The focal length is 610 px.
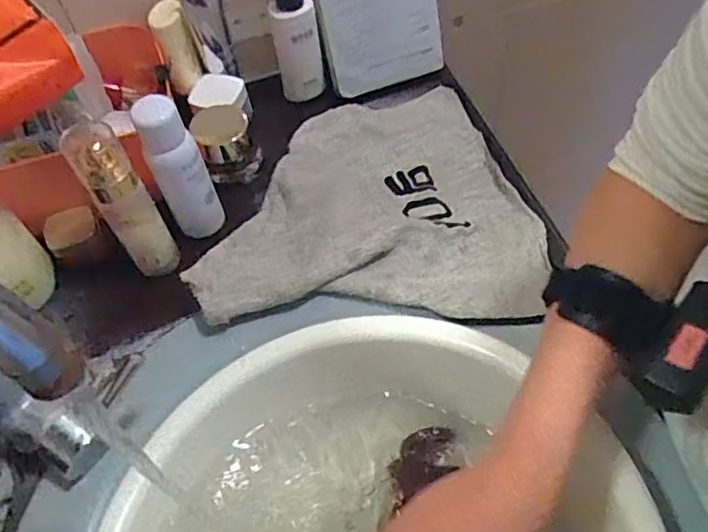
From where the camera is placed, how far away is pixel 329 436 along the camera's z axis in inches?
20.08

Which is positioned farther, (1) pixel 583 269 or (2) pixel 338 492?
(2) pixel 338 492

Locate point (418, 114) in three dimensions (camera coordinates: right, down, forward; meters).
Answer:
(0.069, -0.163, 0.655)

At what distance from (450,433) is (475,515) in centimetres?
19.3

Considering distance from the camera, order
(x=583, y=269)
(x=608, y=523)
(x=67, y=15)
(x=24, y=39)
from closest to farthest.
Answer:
(x=583, y=269) < (x=608, y=523) < (x=24, y=39) < (x=67, y=15)

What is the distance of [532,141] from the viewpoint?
928 millimetres

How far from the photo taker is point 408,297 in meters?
0.509

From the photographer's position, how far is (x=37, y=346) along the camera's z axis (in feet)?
0.738

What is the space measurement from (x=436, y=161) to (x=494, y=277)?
0.157m

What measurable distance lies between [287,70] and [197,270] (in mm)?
254

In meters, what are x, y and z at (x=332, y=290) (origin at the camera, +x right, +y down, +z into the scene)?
(-0.018, 0.022, 0.520)

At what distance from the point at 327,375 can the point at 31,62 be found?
34.2cm

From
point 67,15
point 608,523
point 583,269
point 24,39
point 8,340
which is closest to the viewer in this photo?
point 8,340

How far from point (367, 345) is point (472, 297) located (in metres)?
0.097

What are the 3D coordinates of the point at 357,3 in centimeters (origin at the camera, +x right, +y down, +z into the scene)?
(0.4, -26.9, 63.1)

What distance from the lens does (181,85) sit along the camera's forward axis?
654mm

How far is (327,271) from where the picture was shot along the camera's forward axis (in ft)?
1.678

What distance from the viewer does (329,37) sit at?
0.639 meters

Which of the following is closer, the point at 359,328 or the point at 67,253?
the point at 359,328

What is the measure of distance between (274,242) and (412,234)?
123 millimetres

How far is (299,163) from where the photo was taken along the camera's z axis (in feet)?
1.964

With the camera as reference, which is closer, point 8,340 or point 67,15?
point 8,340

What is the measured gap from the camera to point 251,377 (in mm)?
489
